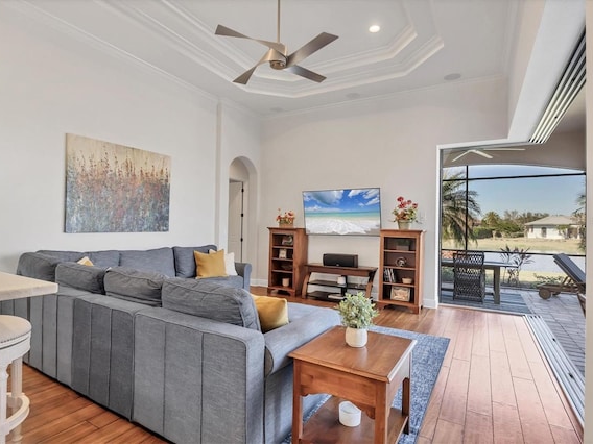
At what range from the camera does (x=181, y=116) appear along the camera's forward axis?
5224mm

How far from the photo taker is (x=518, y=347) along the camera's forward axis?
3538mm

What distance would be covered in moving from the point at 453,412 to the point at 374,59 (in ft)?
14.4

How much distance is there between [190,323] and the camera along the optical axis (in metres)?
1.80

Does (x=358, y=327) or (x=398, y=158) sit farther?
(x=398, y=158)

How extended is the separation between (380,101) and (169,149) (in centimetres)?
354

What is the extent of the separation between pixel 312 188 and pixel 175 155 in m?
2.46

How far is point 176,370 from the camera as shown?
1.79m

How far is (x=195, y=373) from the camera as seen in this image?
5.64ft

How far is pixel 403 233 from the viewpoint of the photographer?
500 centimetres

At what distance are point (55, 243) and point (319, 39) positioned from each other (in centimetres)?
355

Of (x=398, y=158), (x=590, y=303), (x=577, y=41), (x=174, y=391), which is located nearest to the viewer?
(x=590, y=303)

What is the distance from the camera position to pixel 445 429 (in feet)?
6.90

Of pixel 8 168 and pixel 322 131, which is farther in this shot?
pixel 322 131

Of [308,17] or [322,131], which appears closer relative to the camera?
[308,17]

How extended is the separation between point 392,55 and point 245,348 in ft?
14.6

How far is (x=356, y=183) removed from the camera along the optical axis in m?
5.83

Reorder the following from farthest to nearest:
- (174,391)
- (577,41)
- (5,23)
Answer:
(5,23)
(577,41)
(174,391)

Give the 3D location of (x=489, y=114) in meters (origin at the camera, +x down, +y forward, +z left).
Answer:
(-1.57, 4.85, -2.79)

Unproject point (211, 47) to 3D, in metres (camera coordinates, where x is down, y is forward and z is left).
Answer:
(-2.30, 4.36, 1.12)

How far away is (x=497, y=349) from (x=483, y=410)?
54.4 inches

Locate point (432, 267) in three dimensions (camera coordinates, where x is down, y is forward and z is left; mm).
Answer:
(707, 5205, -2120)

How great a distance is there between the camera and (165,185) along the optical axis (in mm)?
4969
